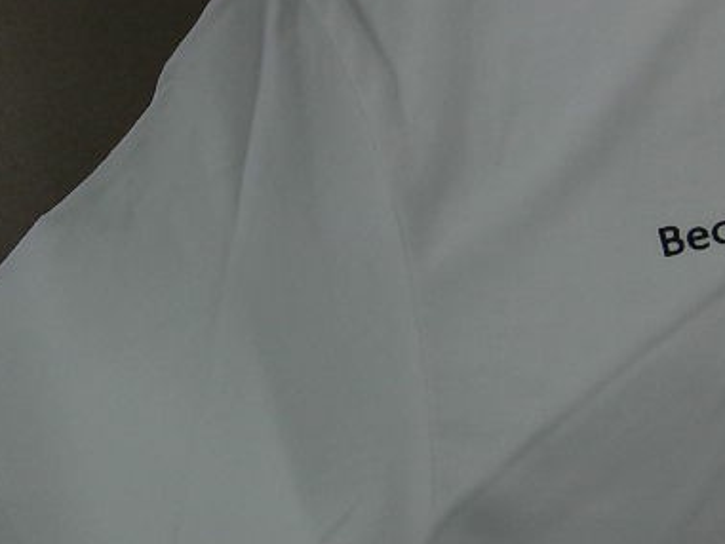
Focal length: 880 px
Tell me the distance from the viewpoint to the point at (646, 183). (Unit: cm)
26.4 centimetres
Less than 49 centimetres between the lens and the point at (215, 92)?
yes
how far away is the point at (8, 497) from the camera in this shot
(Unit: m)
0.342 metres
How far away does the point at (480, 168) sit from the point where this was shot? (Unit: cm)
28.1 centimetres
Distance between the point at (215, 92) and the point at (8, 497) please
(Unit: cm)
17.7 centimetres
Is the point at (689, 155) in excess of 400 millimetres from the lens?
no
